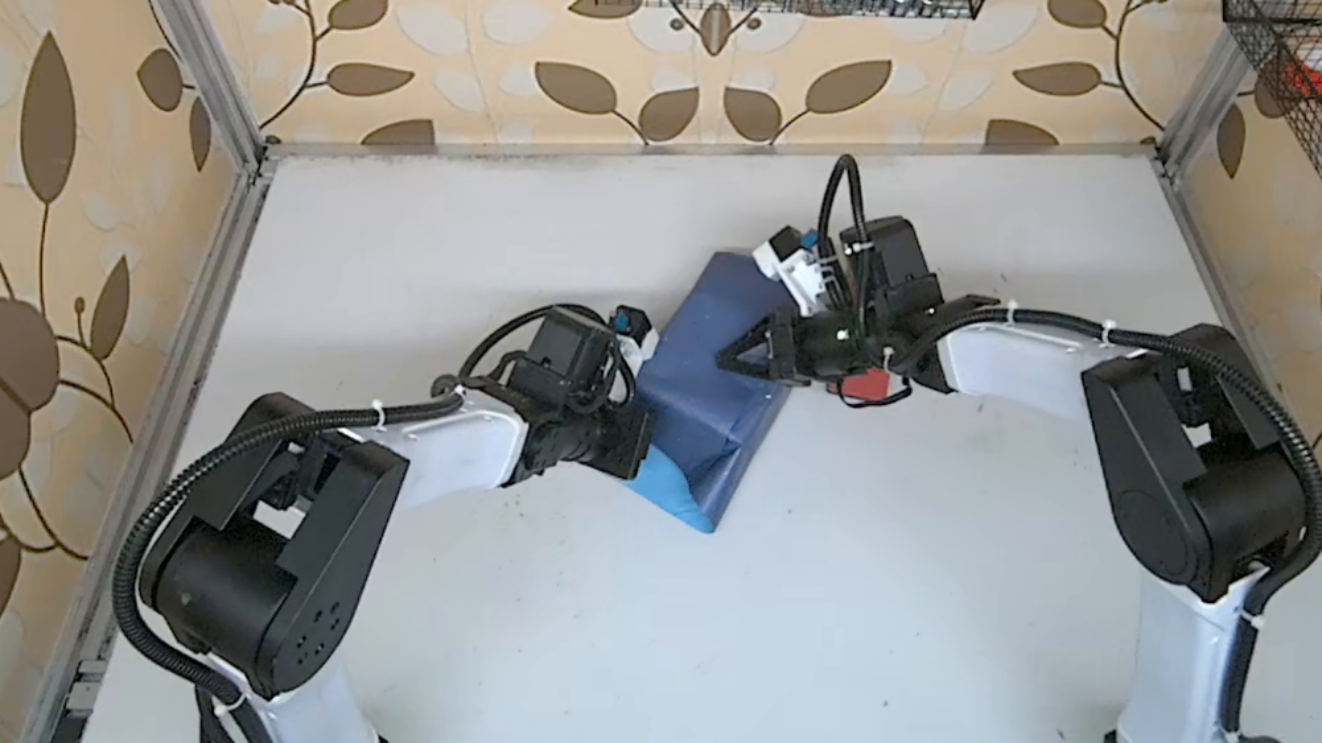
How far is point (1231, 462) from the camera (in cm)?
54.2
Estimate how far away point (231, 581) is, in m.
0.479
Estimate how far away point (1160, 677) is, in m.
0.610
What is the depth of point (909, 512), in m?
0.915
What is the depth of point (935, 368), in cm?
74.4
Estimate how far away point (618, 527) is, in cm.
93.0
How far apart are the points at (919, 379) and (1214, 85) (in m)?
0.680
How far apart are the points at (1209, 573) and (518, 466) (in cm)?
43.2
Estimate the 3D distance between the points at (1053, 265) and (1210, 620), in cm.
60.5
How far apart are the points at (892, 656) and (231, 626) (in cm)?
58.0
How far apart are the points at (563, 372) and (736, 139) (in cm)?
57.4
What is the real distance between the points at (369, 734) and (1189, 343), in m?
0.578
